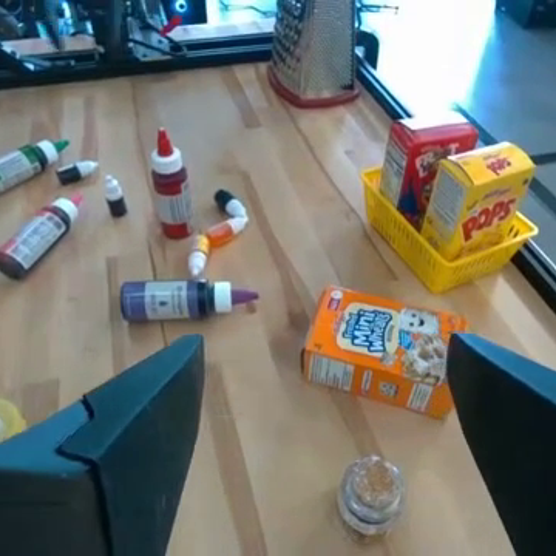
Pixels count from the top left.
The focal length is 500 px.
camera frame (x right, y down, z forward): where is the red-bodied bottle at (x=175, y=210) relative to the fingertip point, in metres?
Answer:
(-0.126, -0.081, 0.396)
